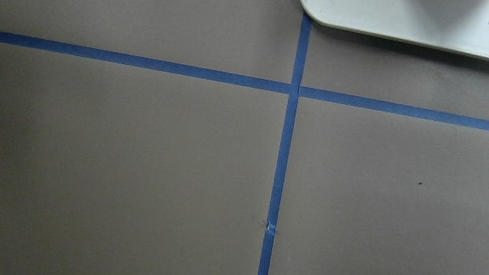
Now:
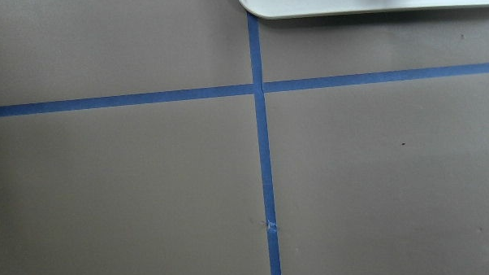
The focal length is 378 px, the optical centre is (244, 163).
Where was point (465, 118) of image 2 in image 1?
[486, 174]
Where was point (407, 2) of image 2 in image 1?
[462, 46]
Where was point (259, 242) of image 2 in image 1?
[254, 240]
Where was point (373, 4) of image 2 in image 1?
[428, 39]
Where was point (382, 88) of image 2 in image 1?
[415, 123]
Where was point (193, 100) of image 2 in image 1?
[228, 84]
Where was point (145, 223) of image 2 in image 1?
[148, 191]
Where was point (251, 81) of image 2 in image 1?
[289, 81]
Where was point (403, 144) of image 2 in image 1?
[420, 183]
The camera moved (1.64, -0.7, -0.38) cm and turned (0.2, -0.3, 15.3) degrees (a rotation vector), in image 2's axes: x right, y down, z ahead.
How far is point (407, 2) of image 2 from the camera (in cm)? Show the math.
Same point in image 1: (462, 46)
Lens distortion: small
Without the rotation = (462, 46) rotated by (-0.2, 0.3, -15.3) degrees = (426, -7)
Parallax in x = 426 - 407 = 19 px
Pixels from centre = 426 - 244 = 182 px
Depth = (focal length * move right - pixels from centre * move ahead) / parallax = (378 * 1.64 - 182 * (-0.38)) / 19 = (619.92 - (-69.16)) / 19 = 689.08 / 19 = 36.3 cm
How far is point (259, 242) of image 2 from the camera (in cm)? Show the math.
Same point in image 1: (254, 240)
Lens distortion: small
Without the rotation = (254, 240) rotated by (-0.2, 0.3, -15.3) degrees = (276, 236)
Parallax in x = 276 - 259 = 17 px
Pixels from centre = 276 - 244 = 32 px
Depth = (focal length * move right - pixels from centre * move ahead) / parallax = (378 * 1.64 - 32 * (-0.38)) / 17 = (619.92 - (-12.16)) / 17 = 632.08 / 17 = 37.2 cm
